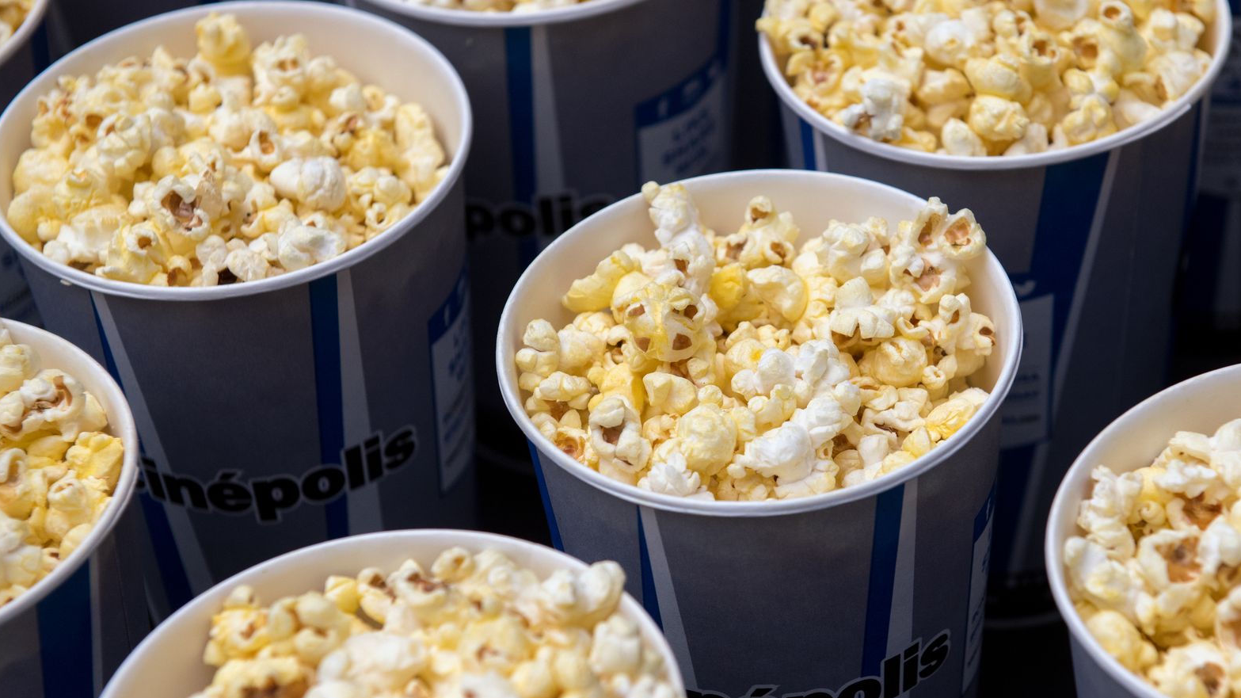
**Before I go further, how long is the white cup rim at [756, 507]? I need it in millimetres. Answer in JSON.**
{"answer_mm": 175}

